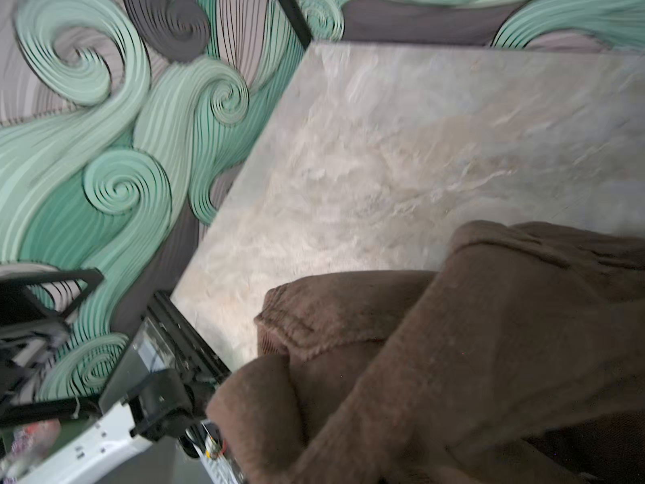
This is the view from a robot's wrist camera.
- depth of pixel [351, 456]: 6.6 cm.
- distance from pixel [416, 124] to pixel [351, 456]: 53.0 cm.
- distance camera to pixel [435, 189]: 45.5 cm.
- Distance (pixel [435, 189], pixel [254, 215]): 37.5 cm.
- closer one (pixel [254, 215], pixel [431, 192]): Pixel [431, 192].
